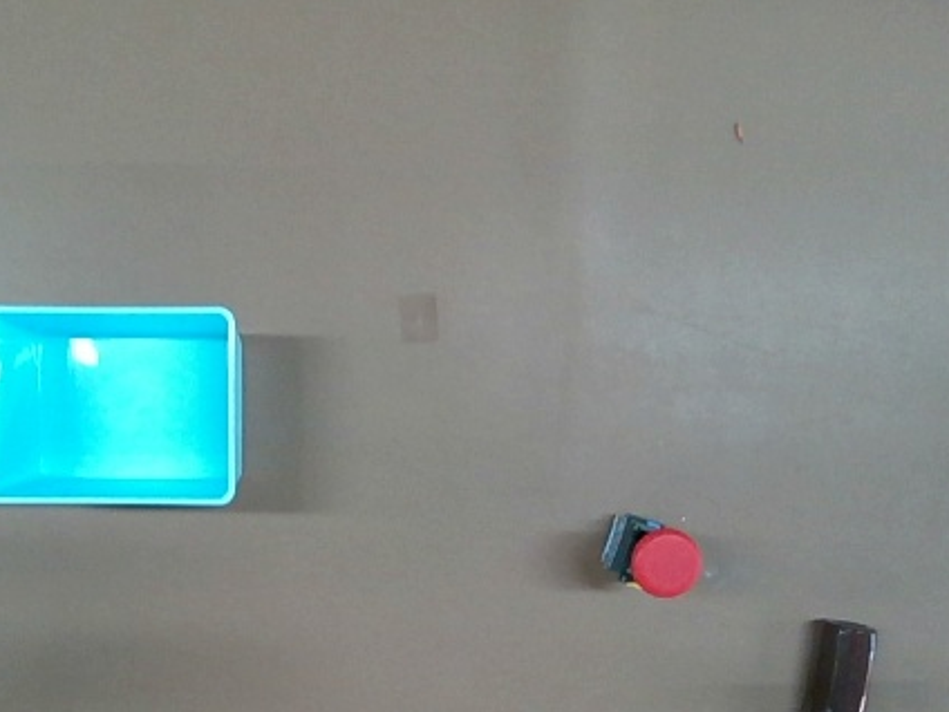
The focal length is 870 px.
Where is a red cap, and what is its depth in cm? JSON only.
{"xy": [668, 563], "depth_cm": 47.3}
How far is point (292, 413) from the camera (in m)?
0.545
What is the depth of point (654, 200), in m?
0.536
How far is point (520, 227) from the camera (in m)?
0.537
